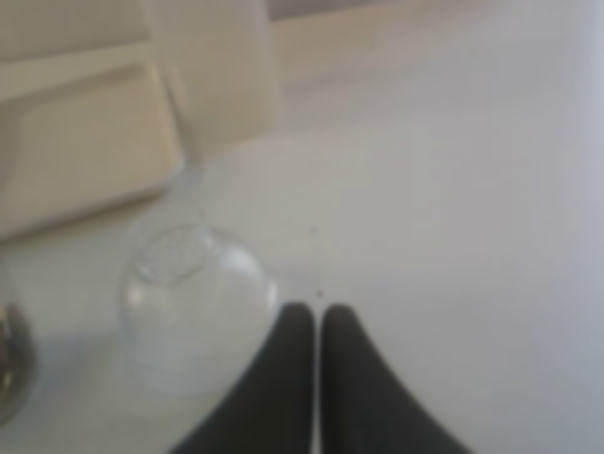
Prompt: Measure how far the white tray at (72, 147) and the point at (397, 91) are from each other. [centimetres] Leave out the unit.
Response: 28.9

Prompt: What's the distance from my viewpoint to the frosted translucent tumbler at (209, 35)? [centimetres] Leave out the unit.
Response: 45.0

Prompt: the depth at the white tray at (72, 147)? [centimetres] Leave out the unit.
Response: 54.7

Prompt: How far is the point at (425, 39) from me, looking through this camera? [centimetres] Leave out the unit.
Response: 60.1

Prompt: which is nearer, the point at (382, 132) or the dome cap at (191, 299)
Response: dome cap at (191, 299)

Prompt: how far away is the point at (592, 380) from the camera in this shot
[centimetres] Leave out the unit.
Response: 28.9

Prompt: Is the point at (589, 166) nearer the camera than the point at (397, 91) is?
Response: Yep

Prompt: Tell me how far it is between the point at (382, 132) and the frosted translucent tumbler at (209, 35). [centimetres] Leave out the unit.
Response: 15.0

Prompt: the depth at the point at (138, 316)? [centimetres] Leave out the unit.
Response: 31.4

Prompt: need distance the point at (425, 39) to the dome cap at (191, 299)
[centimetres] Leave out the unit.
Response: 40.9

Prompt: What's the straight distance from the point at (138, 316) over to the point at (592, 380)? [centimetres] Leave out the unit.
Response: 21.8

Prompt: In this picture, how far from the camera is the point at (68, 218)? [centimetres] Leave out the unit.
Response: 45.3

